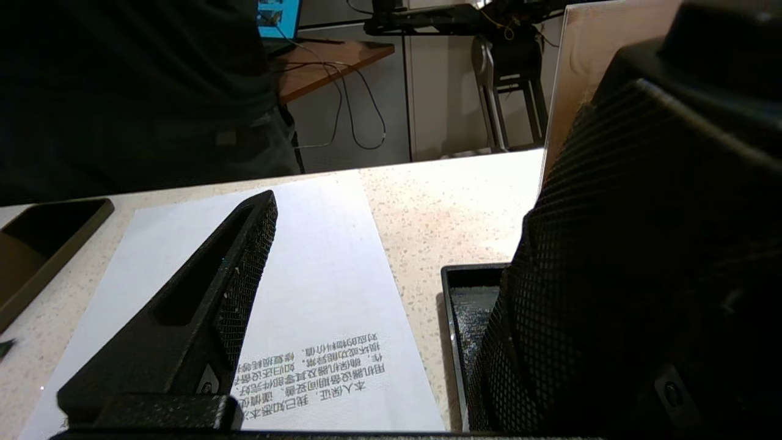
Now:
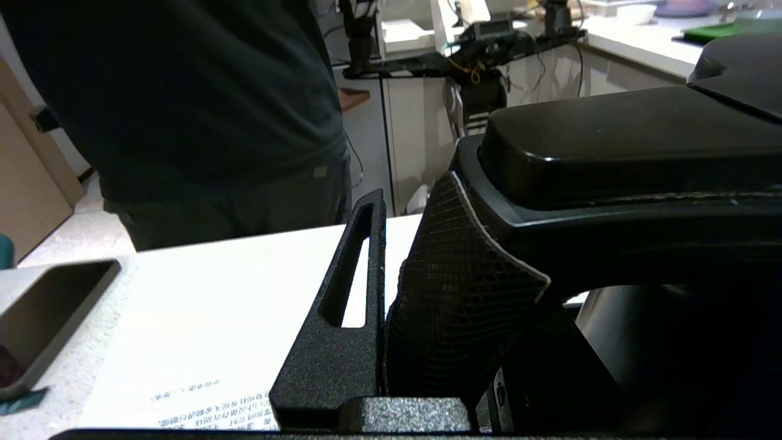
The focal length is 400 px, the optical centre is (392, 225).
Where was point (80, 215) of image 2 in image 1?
hidden
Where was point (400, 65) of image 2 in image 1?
[427, 18]
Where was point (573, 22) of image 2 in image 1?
out of view
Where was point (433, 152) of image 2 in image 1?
[455, 121]
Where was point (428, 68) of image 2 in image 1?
[457, 22]
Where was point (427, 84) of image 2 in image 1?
[453, 46]
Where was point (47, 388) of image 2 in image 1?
[15, 341]
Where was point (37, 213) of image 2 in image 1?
hidden
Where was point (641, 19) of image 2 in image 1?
out of view
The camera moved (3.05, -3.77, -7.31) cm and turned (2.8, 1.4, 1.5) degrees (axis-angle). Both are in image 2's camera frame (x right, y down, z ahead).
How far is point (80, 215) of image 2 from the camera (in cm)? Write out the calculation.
In image 1: hidden, so can't triangulate
Estimated depth ≈ 219.4 cm
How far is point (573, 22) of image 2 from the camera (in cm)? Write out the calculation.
In image 1: out of view, so can't triangulate
Estimated depth ≈ 131.5 cm
